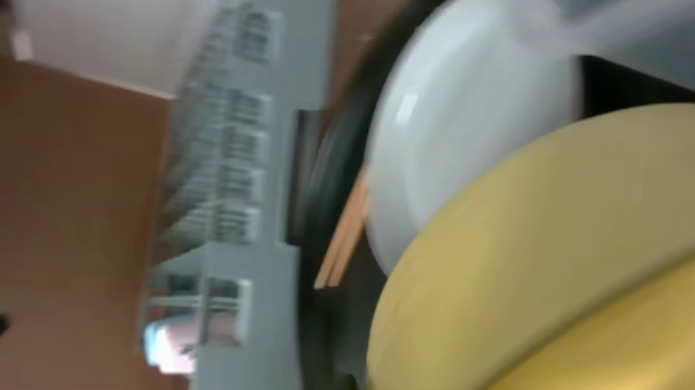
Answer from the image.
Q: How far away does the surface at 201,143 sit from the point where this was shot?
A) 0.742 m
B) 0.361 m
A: A
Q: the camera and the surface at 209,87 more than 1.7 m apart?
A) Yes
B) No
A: B
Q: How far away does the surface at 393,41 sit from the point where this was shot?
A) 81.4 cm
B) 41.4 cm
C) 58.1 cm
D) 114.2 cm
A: B
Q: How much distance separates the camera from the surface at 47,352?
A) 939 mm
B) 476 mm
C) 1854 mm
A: A
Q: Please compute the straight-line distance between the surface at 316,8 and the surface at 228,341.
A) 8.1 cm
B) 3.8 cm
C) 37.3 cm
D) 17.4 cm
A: C
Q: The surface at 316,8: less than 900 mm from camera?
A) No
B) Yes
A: B
